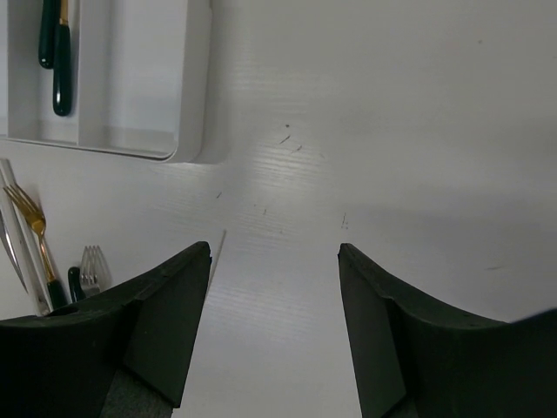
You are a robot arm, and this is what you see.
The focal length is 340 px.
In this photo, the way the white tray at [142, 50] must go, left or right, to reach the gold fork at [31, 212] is left.
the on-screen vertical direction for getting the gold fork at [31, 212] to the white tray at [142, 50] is up
